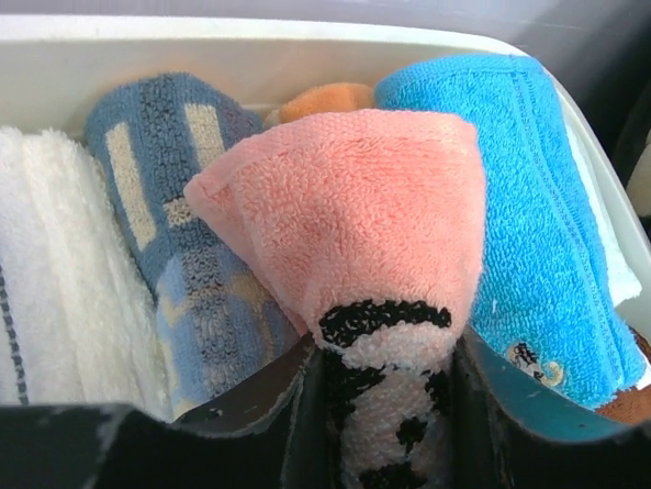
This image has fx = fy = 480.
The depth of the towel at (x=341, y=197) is 109 millimeters.
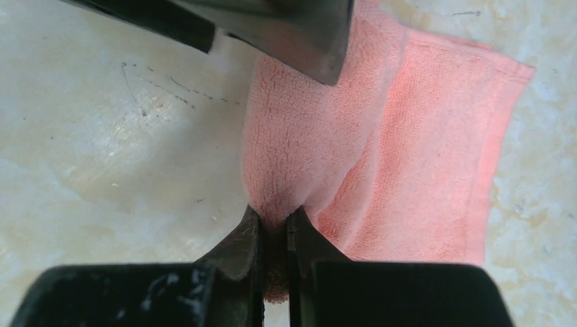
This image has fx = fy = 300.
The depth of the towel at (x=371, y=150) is 147 millimeters.
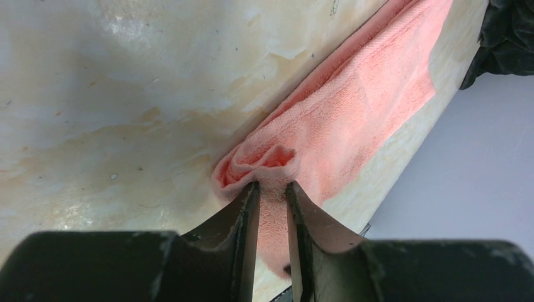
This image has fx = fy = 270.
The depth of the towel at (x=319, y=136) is 175 millimeters.
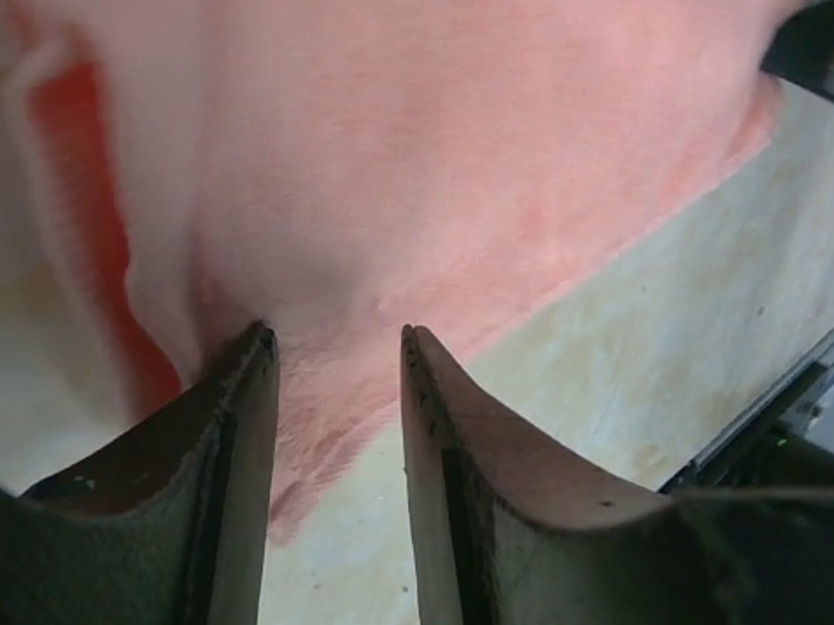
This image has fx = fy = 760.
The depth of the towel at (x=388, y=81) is 148 millimeters.
